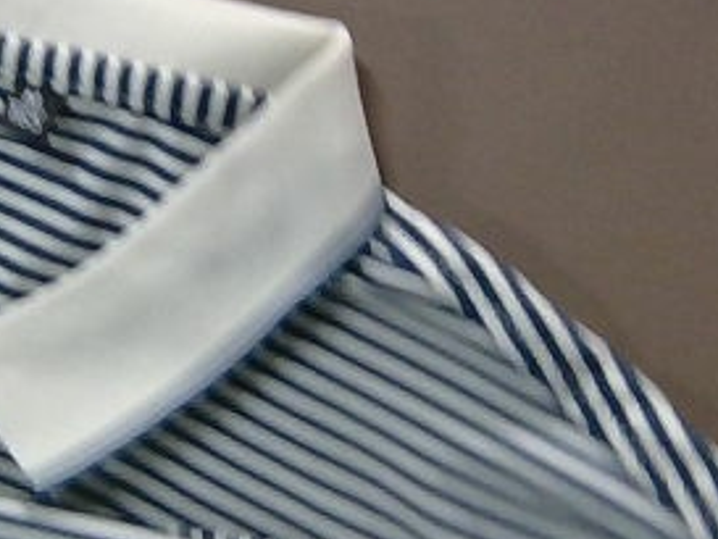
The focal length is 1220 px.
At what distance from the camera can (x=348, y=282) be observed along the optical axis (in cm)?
29.4

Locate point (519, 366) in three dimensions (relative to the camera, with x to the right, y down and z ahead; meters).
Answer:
(0.036, 0.022, 0.291)

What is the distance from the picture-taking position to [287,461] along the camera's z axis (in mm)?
296

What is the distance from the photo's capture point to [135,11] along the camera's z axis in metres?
0.289

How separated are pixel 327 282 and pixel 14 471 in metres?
0.092

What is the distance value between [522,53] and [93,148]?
4.17 inches

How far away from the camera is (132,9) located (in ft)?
0.949

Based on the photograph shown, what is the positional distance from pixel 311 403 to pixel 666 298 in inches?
3.40

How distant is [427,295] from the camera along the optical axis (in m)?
0.292

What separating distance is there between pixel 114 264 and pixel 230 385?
0.041m

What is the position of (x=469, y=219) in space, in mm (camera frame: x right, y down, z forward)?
(26, -12, 299)

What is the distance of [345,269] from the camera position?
0.964ft

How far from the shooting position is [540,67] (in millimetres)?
295

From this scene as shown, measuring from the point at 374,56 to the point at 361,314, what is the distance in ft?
0.206

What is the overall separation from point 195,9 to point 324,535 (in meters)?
0.130

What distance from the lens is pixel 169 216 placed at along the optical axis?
0.290 m

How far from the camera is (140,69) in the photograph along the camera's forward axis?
29.0 cm

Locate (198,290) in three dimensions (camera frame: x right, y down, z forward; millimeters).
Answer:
(-39, 5, 292)
